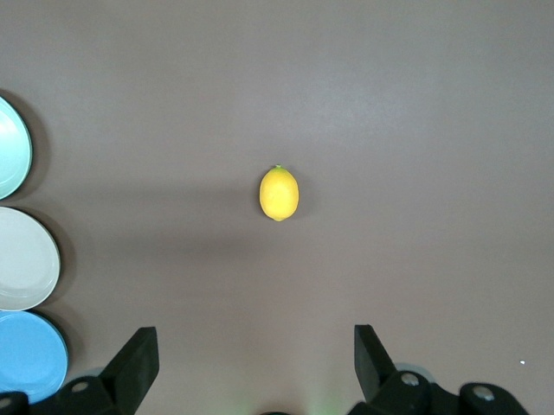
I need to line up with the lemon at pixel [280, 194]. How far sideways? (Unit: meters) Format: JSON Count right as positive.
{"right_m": 0.015}

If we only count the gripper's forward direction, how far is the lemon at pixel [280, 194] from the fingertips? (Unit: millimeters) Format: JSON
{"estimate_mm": 353}

